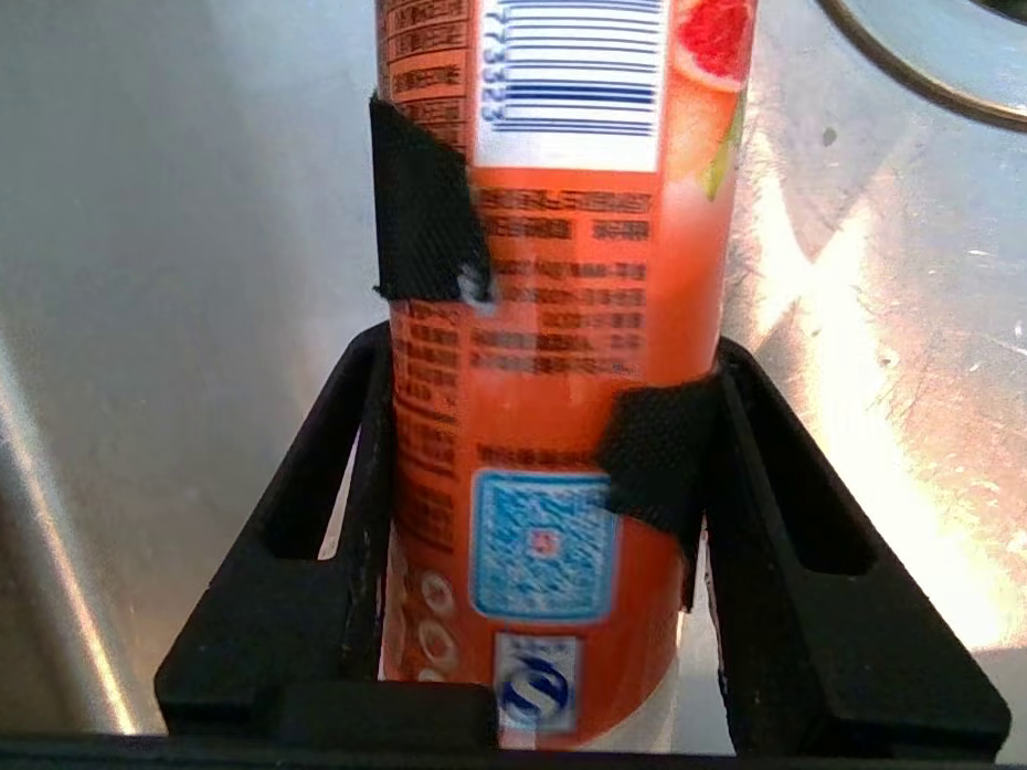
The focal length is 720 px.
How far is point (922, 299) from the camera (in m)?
0.14
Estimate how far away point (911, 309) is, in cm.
13.9
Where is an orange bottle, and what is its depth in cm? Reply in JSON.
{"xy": [570, 72], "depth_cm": 8.0}
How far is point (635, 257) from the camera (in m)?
0.09
